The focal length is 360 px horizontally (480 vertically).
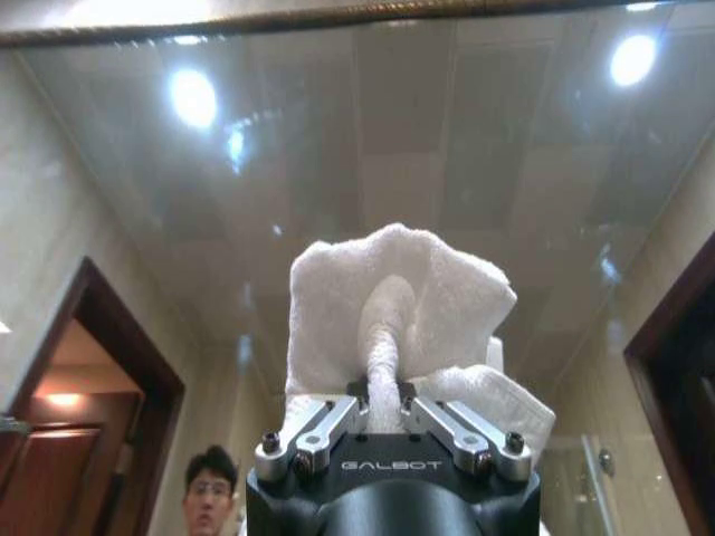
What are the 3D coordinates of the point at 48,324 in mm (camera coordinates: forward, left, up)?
(1130, 989, -125)

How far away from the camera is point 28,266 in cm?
107.5

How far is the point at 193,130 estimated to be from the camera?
1167 millimetres

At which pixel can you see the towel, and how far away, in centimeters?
(390, 306), 18.2 centimeters

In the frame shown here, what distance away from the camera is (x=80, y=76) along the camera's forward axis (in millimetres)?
1068

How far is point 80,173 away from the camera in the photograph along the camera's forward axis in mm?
1244

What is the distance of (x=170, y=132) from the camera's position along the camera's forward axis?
46.10 inches

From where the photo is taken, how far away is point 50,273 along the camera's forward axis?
113.8 centimetres

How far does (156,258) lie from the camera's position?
1.506m

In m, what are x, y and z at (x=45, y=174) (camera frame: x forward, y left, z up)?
(1.128, 0.997, 0.228)

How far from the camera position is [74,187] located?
1.222 metres
